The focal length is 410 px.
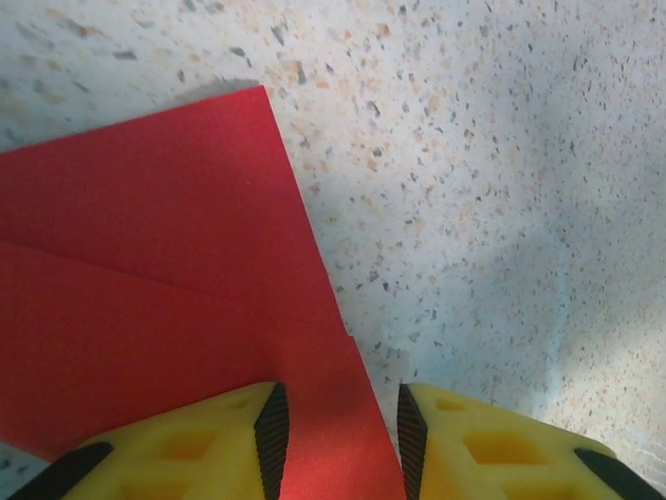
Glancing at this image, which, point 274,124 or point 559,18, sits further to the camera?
point 559,18

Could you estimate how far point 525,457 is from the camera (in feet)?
0.209

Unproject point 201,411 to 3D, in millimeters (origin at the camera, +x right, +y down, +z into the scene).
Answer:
(-24, 29, 74)

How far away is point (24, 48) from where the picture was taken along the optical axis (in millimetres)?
61

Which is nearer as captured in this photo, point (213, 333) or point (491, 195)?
point (213, 333)

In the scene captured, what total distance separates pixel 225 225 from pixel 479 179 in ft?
0.287

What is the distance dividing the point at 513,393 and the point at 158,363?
141 mm

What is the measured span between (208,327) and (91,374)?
0.069ft

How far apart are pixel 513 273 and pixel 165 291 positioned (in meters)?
0.124

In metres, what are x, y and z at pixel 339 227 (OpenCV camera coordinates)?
(0.002, -0.005, 0.100)

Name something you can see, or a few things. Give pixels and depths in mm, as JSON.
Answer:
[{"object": "paper", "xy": [156, 295], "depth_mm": 75}]

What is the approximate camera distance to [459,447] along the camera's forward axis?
63 millimetres

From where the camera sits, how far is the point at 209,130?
76 millimetres

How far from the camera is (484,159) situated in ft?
0.435

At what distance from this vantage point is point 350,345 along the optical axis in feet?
0.342

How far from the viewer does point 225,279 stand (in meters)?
0.082

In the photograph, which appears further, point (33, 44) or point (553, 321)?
point (553, 321)

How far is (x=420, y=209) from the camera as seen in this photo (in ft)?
0.383
